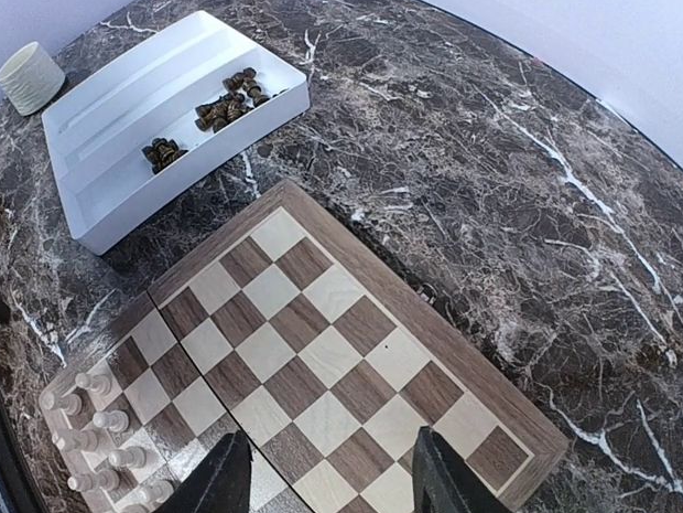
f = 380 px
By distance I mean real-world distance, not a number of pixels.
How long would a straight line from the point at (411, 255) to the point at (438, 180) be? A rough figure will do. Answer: 77 mm.
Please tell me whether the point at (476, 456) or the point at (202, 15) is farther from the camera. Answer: The point at (202, 15).
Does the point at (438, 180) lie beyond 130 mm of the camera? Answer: Yep.
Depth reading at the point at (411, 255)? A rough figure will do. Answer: 287 mm.
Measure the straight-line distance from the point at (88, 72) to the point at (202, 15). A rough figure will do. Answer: 218 mm.
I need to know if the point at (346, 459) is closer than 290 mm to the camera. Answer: Yep.
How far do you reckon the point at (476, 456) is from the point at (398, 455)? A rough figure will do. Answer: 49 mm.
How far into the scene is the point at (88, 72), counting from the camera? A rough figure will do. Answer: 462 mm.
